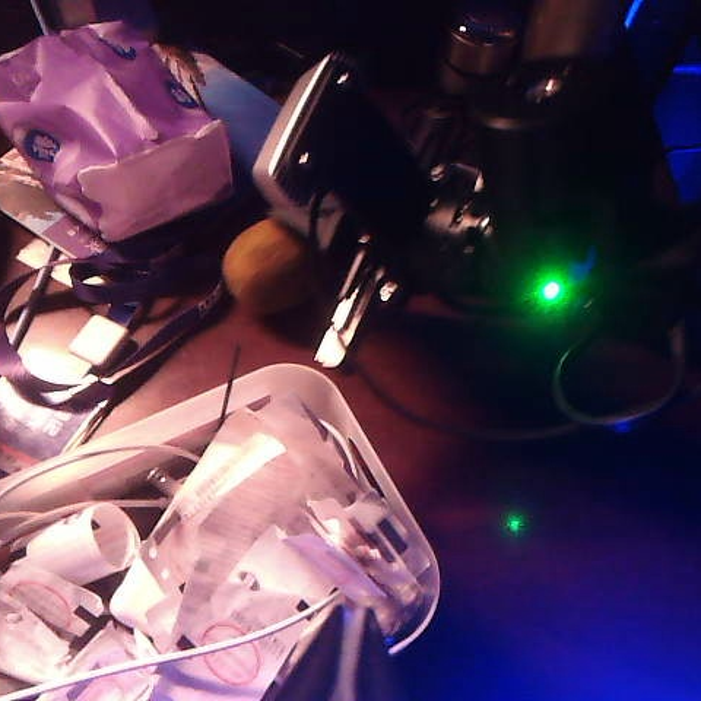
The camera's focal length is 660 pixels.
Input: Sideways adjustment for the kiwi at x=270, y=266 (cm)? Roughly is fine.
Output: Left by 9 centimetres.
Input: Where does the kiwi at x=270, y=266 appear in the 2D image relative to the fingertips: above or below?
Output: Above.
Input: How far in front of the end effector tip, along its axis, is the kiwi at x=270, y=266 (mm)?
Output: Approx. 327 millimetres.
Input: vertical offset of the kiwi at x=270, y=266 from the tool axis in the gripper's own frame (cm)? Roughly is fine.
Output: Down by 8 centimetres.
